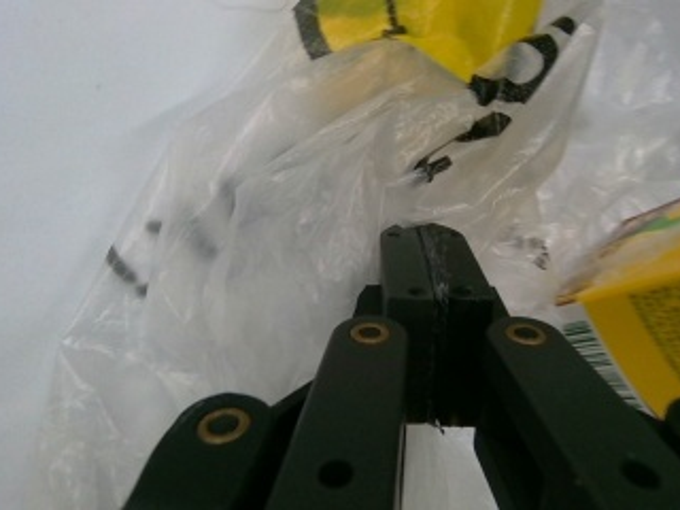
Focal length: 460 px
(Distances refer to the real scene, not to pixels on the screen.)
distance the point at column 585, row 332 and the point at column 623, row 366
Answer in a sentence.
Measured point to point, the point at column 585, row 332 and the point at column 623, row 366 are 1.0 cm apart.
What's the depth to the point at column 591, row 489? Answer in a sentence.
The estimated depth of the point at column 591, row 489 from the camera is 4.4 cm.
From the camera's point of view, is the point at column 251, row 404 more than 3 cm away?
Yes.
distance from camera to the point at column 585, row 332? Answer in a sentence.
From the lens, the point at column 585, row 332 is about 9.6 cm away.
Tell me how far into the scene the point at column 559, row 362 sits, measured from the camera. Answer in a sentence.
The point at column 559, row 362 has a depth from the camera of 6.6 cm.
Find the depth of the point at column 234, row 88. Answer in a sentence.
The camera depth at the point at column 234, row 88 is 11.8 cm.
